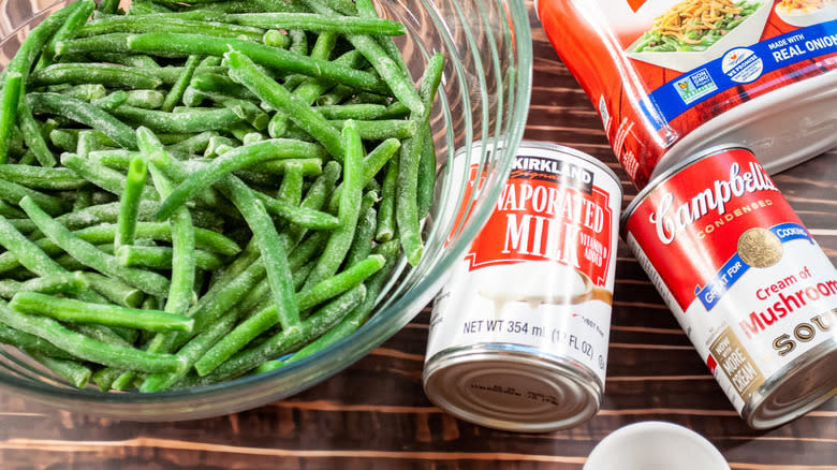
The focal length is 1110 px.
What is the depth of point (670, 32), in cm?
50.5
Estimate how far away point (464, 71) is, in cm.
51.8
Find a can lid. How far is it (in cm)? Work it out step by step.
Location: (512, 390)
Edges: (426, 379), (600, 400)
Size in pixels = √((600 - 426)² + (400 - 379)²) = 175 px
Real size ≈ 7.2 cm
Distance from the camera = focal length · real size / size in pixels = 1110 · 7.2 / 175 = 45.7 cm
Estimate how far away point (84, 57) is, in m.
0.47
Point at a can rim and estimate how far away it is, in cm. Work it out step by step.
Location: (518, 358)
Edges: (422, 373), (602, 393)
Size in pixels = √((602 - 422)² + (393 - 373)²) = 181 px
Real size ≈ 7.3 cm
Distance from the camera = focal length · real size / size in pixels = 1110 · 7.3 / 181 = 44.8 cm
